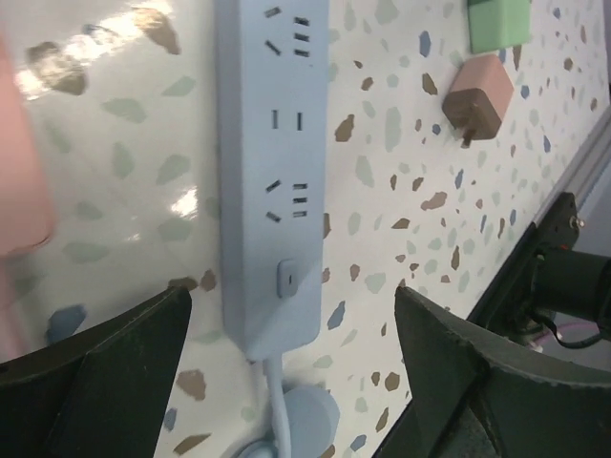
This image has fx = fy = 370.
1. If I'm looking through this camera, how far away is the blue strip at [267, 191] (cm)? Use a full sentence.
By my estimate, the blue strip at [267, 191] is 16.0cm from the camera.
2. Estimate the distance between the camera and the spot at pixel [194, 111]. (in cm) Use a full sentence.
Looking through the camera, the spot at pixel [194, 111] is about 16.3cm away.
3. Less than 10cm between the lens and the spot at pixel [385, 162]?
no
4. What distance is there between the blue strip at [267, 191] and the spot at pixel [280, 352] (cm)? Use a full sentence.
The blue strip at [267, 191] and the spot at pixel [280, 352] sit about 7.8cm from each other.
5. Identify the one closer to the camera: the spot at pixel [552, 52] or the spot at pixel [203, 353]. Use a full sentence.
Depth-wise, of the spot at pixel [552, 52] and the spot at pixel [203, 353], the nearer is the spot at pixel [203, 353].
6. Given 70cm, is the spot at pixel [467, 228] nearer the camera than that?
yes
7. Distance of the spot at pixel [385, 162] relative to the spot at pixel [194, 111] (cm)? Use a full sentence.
The Euclidean distance from the spot at pixel [194, 111] to the spot at pixel [385, 162] measures 12.6cm.
